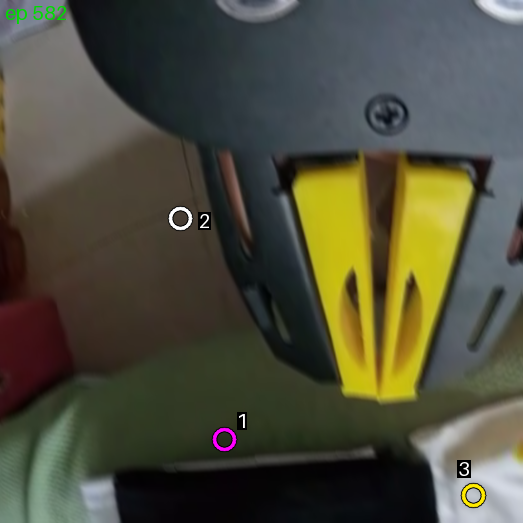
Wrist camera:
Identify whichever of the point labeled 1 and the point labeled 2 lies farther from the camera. the point labeled 2
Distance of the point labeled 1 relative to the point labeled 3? roughly 25.4 centimeters
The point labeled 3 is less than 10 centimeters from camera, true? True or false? false
